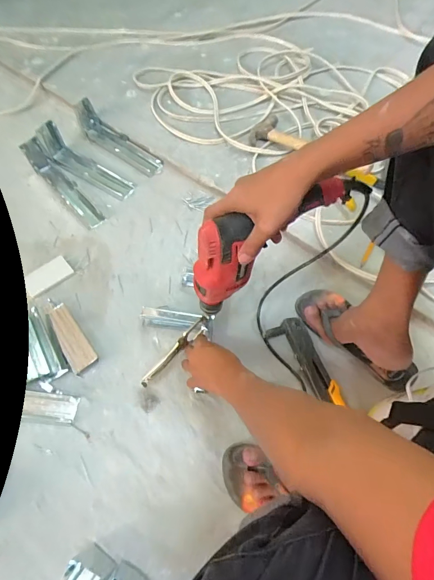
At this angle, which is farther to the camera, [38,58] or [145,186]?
[38,58]

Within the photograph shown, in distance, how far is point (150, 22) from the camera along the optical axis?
1.178m

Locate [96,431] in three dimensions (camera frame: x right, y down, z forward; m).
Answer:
(-0.212, 0.248, 0.586)

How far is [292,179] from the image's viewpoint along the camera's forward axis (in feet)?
1.161

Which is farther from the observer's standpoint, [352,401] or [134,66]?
[134,66]

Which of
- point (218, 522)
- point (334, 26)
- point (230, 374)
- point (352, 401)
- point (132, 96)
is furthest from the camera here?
point (334, 26)

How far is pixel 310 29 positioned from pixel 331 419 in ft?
4.161

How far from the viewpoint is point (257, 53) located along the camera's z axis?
1014 mm

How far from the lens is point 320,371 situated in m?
0.625

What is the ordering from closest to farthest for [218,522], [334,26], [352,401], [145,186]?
[218,522]
[352,401]
[145,186]
[334,26]

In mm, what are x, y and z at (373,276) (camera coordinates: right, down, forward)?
(332, -29, 708)

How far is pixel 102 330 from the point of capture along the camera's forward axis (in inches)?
26.21

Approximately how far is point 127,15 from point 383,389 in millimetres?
1376

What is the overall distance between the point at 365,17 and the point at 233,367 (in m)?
1.331

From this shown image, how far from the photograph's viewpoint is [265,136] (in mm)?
862

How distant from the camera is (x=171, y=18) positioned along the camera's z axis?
1084 mm

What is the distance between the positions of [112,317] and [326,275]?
1.547 ft

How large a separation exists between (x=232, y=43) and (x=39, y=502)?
1.260 meters

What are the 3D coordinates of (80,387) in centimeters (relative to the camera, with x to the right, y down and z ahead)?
(-24.9, 17.7, 61.0)

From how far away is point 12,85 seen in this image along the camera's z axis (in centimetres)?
92.4

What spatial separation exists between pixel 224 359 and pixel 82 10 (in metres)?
1.279

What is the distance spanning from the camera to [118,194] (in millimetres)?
803

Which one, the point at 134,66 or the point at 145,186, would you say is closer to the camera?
the point at 145,186
